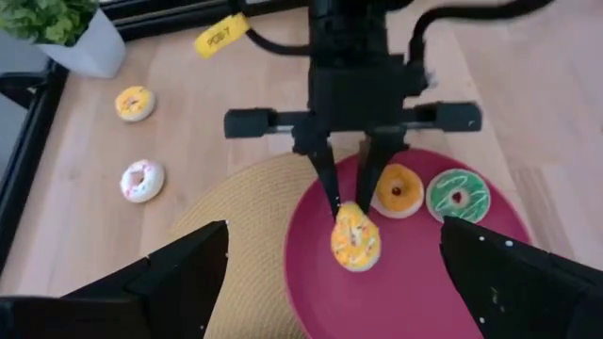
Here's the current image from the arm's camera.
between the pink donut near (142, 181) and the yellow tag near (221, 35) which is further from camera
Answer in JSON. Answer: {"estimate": "pink donut"}
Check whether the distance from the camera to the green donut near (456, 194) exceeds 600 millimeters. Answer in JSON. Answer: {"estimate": false}
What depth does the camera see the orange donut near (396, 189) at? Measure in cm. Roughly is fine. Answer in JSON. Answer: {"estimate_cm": 27}
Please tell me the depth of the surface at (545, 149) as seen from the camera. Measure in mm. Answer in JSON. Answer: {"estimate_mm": 291}
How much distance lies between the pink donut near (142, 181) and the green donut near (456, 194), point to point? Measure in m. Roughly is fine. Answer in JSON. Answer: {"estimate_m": 0.32}
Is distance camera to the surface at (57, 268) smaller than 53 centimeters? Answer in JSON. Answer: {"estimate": true}
